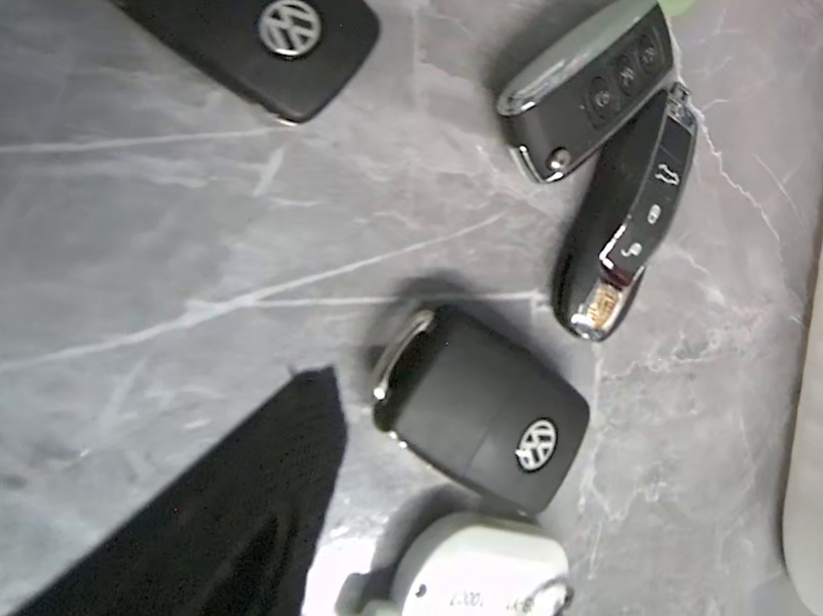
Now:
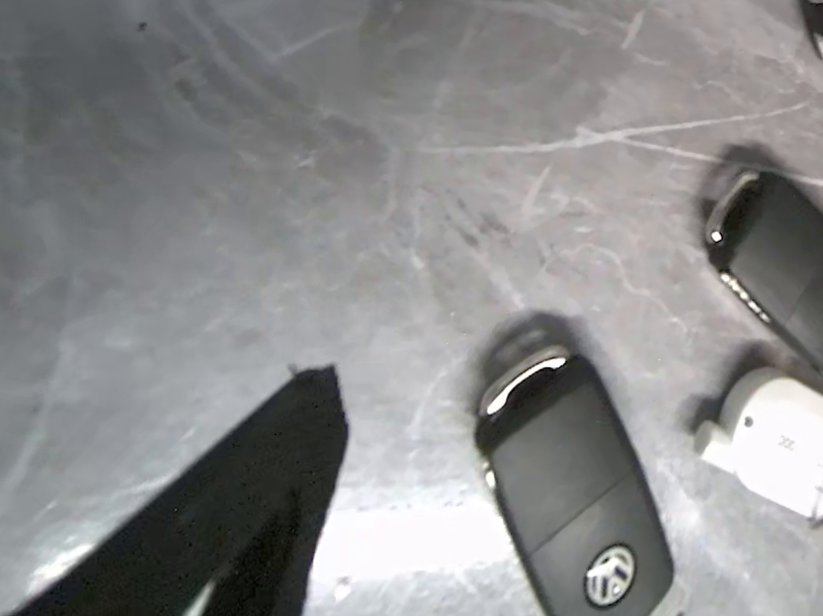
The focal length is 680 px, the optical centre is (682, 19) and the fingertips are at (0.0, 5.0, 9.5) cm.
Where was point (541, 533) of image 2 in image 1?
out of view
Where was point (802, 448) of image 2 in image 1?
[488, 597]
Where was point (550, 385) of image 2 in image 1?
out of view
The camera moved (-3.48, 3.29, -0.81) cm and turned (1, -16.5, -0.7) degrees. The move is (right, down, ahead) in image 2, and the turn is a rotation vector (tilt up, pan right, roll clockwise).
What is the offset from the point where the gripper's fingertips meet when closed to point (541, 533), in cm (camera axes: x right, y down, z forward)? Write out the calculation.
Same point in image 1: out of view, so can't triangulate
Estimated depth ≈ 15.5 cm
Right of the camera ≈ -3.2 cm
Down from the camera ≈ 11.0 cm
From the fingertips = (right, down, depth) - fingertips = (-3.2, 11.0, 15.5) - (0.0, 5.0, 9.5) = (-3.2, 6.0, 6.0) cm
Between the fingers? no
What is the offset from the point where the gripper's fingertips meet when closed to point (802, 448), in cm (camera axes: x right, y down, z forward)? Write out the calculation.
Same point in image 1: (488, 597)
Lens distortion: small
Without the rotation = (488, 597) rotated by (-1, 16.5, 0.7) degrees = (681, 593)
Disparity in y = 593 - 448 = 145 px
Pixels from centre = 593 - 19 = 574 px
Depth = (focal length · move down - pixels from centre · move ahead) / disparity = (680 · 3.29 - 574 · (-0.81)) / 145 = (2237.2 - (-464.94)) / 145 = 2702.14 / 145 = 18.6 cm
Right of the camera ≈ 3.3 cm
Down from the camera ≈ 11.0 cm
From the fingertips = (right, down, depth) - fingertips = (3.3, 11.0, 18.6) - (0.0, 5.0, 9.5) = (3.3, 6.0, 9.1) cm
Between the fingers? no
